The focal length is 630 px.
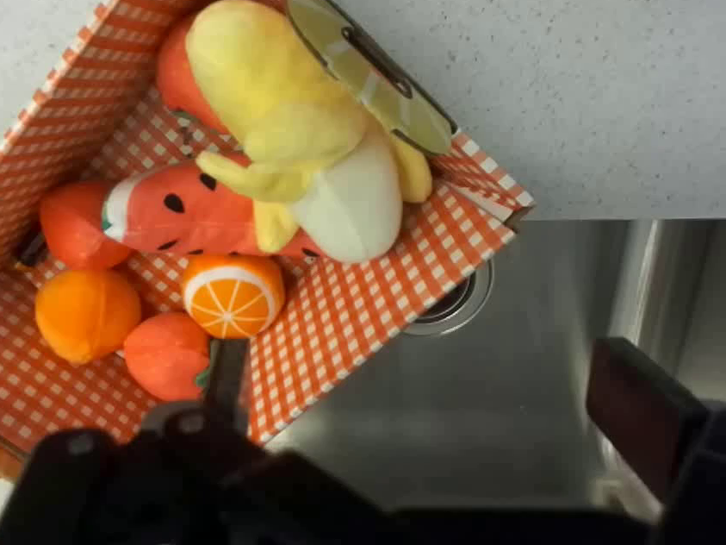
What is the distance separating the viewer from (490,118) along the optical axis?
350mm

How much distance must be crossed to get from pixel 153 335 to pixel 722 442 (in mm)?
288

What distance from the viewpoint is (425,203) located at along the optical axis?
31.4cm

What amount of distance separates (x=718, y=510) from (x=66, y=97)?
256 mm

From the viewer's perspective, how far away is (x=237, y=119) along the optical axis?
0.236 metres

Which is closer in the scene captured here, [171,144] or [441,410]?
[171,144]

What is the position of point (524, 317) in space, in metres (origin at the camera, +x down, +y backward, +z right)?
(0.028, -0.403, 0.098)

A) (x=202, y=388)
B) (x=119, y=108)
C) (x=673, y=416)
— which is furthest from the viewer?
(x=202, y=388)

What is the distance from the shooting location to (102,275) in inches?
13.11

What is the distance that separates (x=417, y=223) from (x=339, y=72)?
4.55 inches

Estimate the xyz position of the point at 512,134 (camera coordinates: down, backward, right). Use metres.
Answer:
(-0.075, -0.354, 0.080)

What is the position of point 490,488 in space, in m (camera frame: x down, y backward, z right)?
(0.154, -0.460, 0.089)

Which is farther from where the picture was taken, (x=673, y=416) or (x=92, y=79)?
(x=92, y=79)

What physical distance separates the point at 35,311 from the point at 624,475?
40.1cm

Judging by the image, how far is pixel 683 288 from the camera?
15.72 inches

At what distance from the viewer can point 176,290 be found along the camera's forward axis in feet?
1.225

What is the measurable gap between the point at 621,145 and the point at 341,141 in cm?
19.0

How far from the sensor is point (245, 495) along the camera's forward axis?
0.294 feet

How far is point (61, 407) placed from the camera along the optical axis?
0.339 m

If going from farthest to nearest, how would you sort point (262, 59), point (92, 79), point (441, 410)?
point (441, 410), point (92, 79), point (262, 59)

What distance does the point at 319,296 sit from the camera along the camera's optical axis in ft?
1.123

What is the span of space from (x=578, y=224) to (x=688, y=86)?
8.7 centimetres

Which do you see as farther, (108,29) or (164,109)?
(164,109)
